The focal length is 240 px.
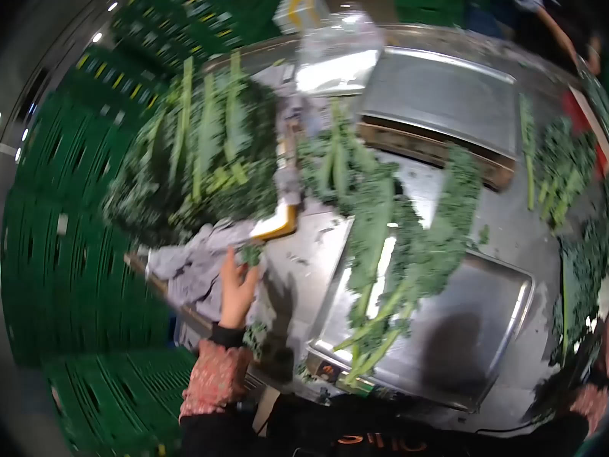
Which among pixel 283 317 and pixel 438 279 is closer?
pixel 438 279

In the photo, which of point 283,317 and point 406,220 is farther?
point 283,317

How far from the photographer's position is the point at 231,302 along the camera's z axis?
356 mm

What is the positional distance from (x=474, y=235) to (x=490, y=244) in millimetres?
45

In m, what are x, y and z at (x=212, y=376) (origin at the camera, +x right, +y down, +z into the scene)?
(-0.138, 0.219, 0.278)

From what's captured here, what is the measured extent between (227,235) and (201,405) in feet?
1.297

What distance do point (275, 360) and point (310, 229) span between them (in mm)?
326

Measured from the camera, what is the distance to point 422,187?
447 millimetres

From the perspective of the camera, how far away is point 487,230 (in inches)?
14.38

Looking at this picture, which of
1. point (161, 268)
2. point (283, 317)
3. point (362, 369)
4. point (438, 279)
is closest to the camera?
point (438, 279)

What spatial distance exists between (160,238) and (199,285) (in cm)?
19.9

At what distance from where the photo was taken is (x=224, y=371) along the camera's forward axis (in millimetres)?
285

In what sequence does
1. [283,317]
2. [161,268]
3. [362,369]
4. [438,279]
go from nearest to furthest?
[438,279] < [362,369] < [283,317] < [161,268]

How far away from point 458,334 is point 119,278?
1687 mm

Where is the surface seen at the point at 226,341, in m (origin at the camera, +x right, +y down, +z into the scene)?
(-0.121, 0.173, 0.318)

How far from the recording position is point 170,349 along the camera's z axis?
5.237 ft

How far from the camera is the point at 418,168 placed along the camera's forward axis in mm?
457

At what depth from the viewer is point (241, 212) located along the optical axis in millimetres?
518

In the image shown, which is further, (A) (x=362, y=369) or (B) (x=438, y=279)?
(A) (x=362, y=369)

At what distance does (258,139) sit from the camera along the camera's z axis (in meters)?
0.477

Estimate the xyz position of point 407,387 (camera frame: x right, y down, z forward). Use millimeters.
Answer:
(165, 253, 283)

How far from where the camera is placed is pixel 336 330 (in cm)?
35.4

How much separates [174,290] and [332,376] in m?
0.583
